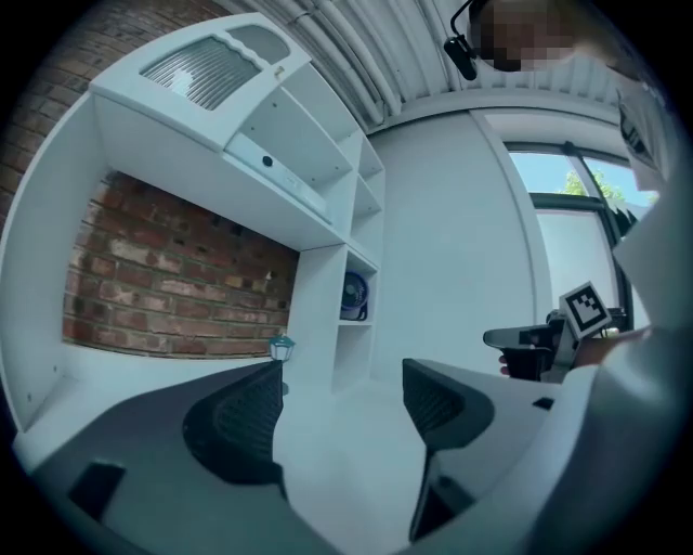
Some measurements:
Query: How much distance separates the camera from the spot at [327, 386]? A rough figure will do. Reply in plain English.
Result: I'd estimate 18in.
Query: How much more distant from the viewpoint is the spot at [277, 323] than the spot at [292, 365]? A rough figure will do. Reply in plain English.
Result: Approximately 5in.
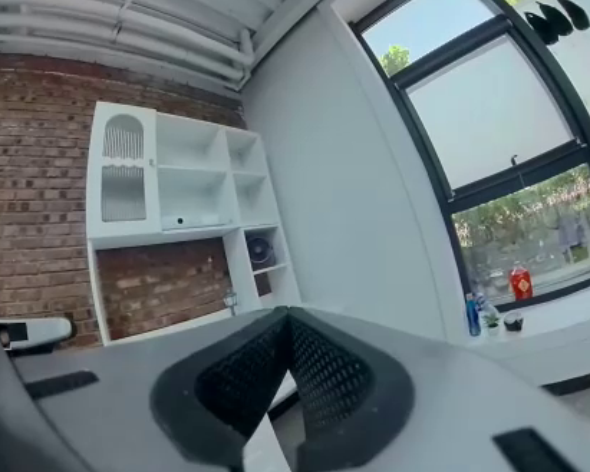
Query: How much distance separates the camera from the spot at [124, 85]? A rough figure will do. Reply in plain English.
Result: I'd estimate 42in.
